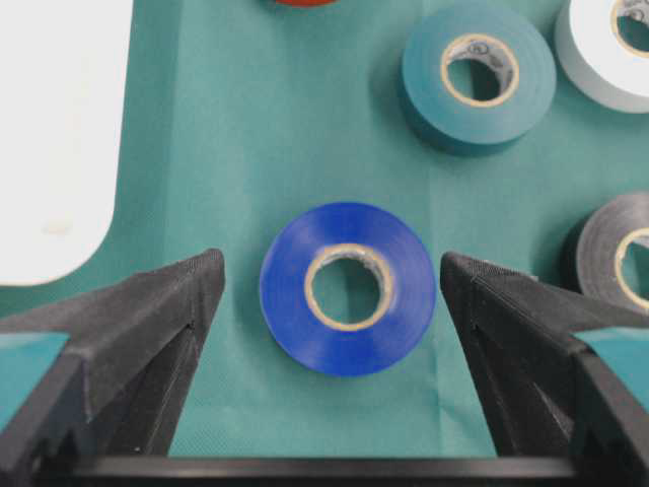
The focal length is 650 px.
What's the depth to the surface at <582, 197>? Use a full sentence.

Looking through the camera, the surface at <582, 197> is about 0.302 meters away.

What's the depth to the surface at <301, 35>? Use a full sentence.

Looking through the camera, the surface at <301, 35> is about 0.314 meters away.

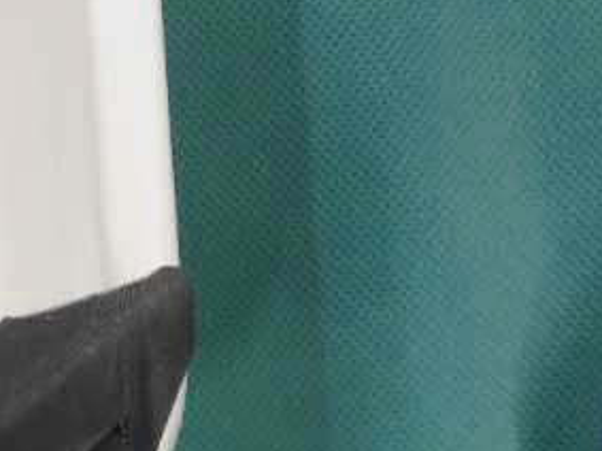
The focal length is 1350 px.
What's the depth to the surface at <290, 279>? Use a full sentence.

Looking through the camera, the surface at <290, 279> is about 0.221 meters away.

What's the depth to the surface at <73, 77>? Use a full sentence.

Looking through the camera, the surface at <73, 77> is about 0.224 meters away.

